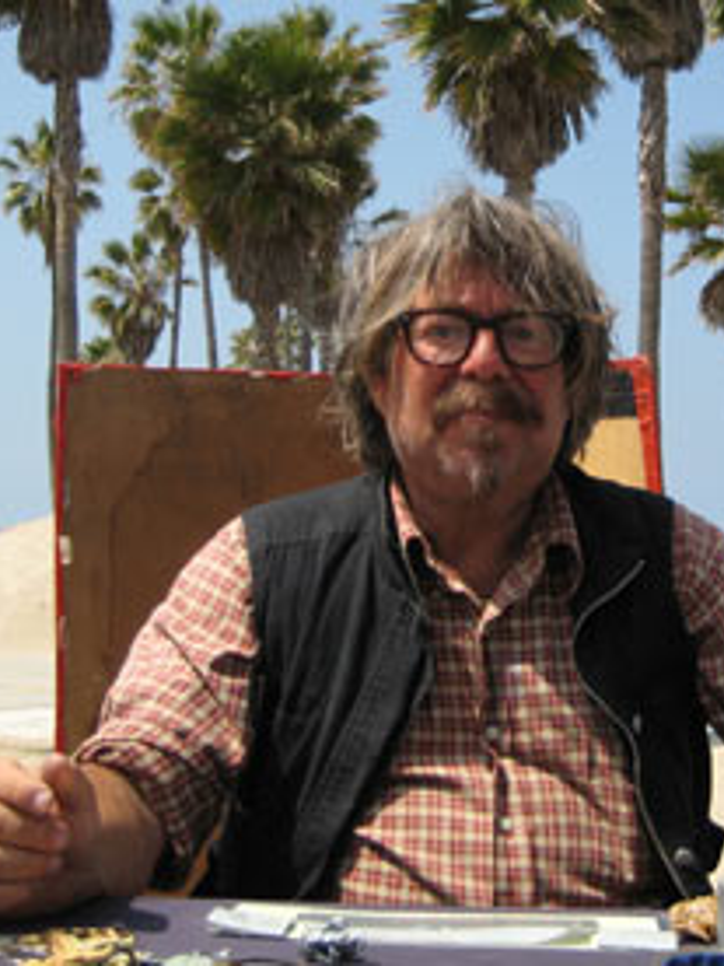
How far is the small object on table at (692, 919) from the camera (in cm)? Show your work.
Opposite edges: (668, 918), (717, 918)
Actual size ≈ 4.7 cm
Size in pixels = 717 - 668 = 49 px
Focal length ≈ 1290 px
Distance = focal length * actual size / size in pixels = 1290 * 4.7 / 49 = 123.7 cm
